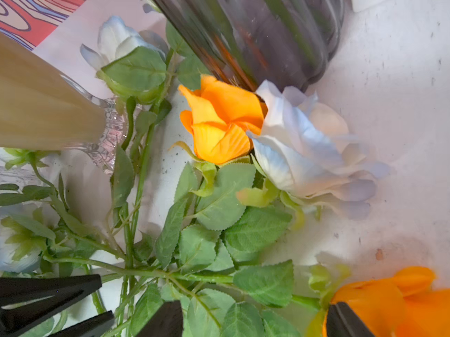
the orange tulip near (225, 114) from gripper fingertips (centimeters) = 11.5
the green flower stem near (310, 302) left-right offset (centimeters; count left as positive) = -3.2
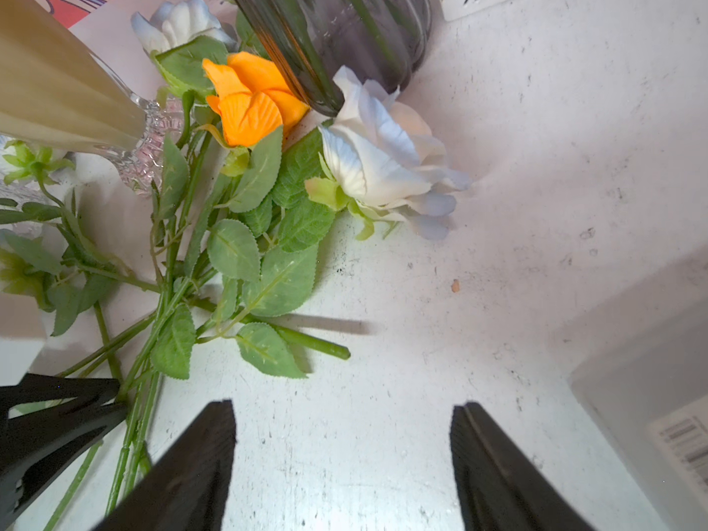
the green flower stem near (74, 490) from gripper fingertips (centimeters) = 31.5
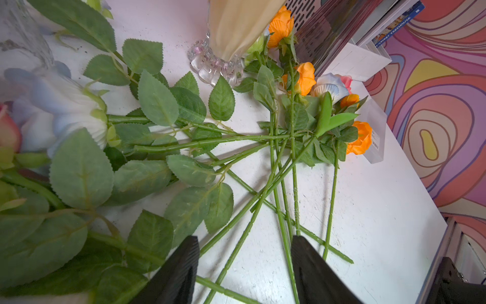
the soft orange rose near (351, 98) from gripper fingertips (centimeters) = 36.4
